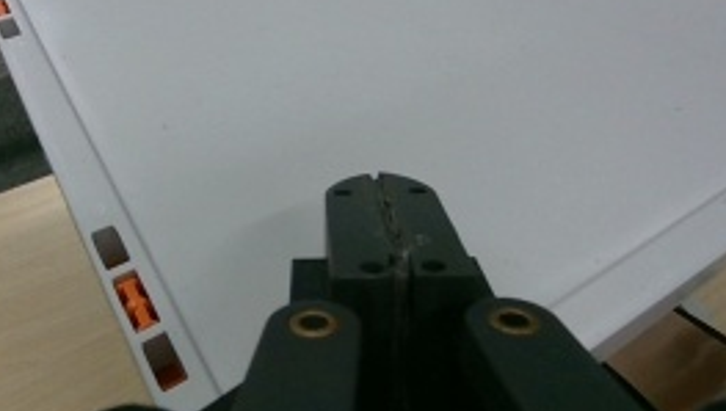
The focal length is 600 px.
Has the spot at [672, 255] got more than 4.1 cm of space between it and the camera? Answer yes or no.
Yes
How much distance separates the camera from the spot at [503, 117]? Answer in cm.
Around 13.1 cm.
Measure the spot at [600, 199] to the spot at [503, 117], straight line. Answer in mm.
It's about 31 mm.
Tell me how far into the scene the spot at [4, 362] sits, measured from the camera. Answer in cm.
It's roughly 27.0 cm from the lens.
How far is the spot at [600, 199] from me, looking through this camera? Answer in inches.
The camera is 4.3 in from the spot at [600, 199].
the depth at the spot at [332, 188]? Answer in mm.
Depth: 96 mm.
